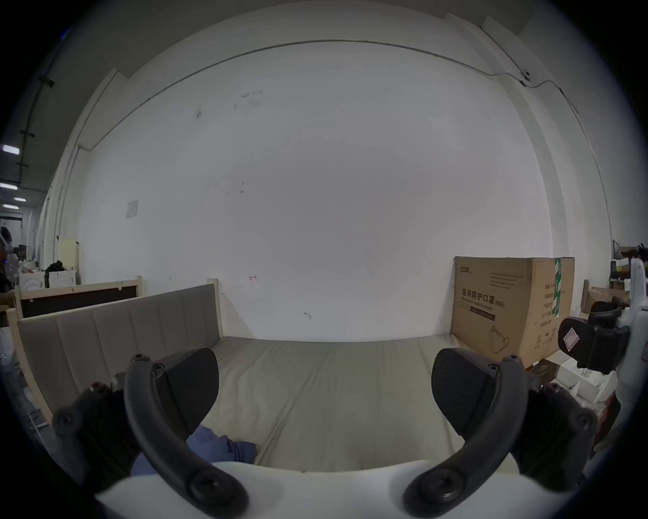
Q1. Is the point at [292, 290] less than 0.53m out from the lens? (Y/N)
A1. N.

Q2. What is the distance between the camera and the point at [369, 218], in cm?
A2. 106.3cm.

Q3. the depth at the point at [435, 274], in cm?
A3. 104.3cm.

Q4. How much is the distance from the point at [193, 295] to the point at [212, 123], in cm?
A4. 132.6cm.

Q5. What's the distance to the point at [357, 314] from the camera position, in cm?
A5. 107.0cm.

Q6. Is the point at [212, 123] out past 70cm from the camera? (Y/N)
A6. Y.

